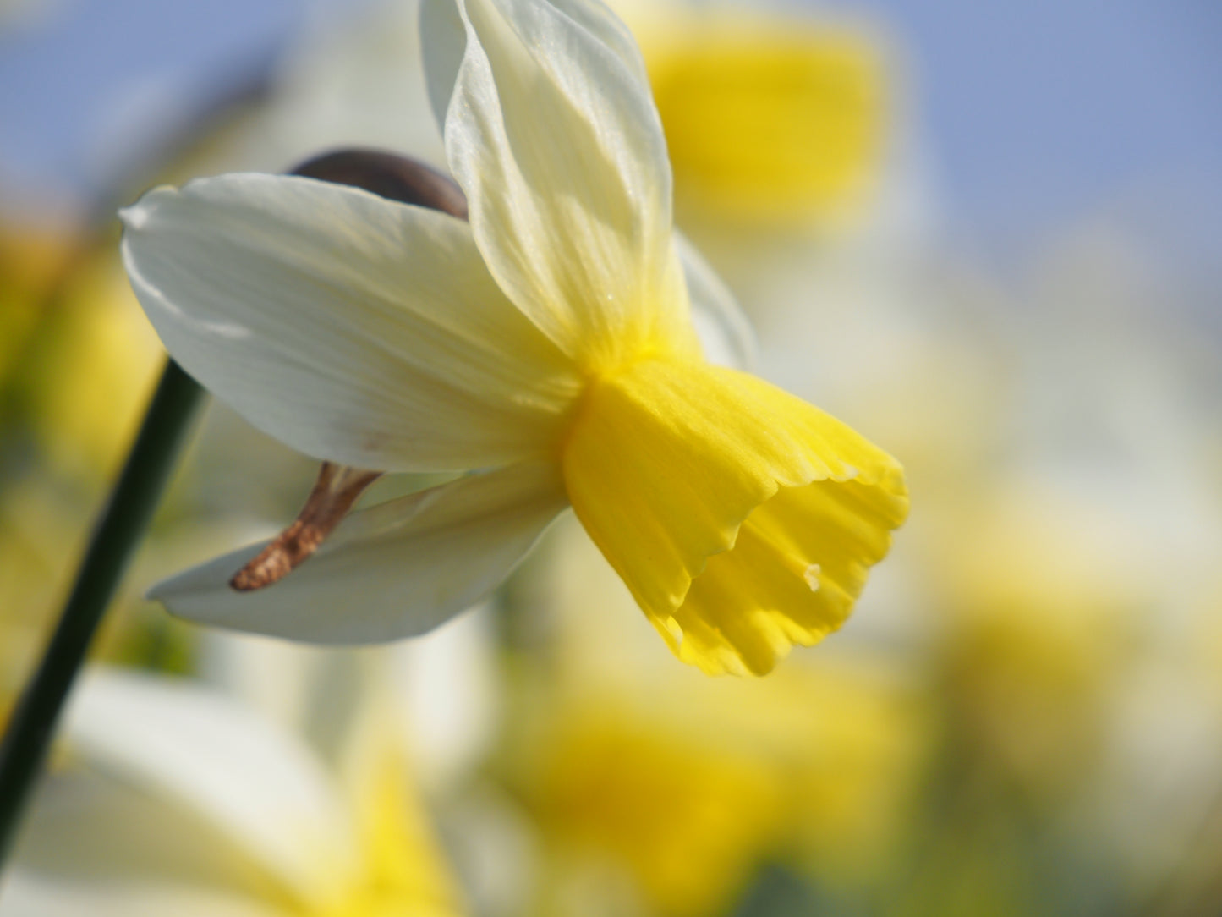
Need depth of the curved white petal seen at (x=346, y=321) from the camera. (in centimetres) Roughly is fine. 10 cm.
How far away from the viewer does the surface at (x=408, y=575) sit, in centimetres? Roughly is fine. 11 cm.
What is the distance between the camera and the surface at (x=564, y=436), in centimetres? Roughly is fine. 11 cm.
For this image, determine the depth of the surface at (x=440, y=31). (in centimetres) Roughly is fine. 11 cm.
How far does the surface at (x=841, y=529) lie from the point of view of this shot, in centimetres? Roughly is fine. 12 cm.
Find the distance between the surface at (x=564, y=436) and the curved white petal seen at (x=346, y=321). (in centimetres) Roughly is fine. 2 cm.
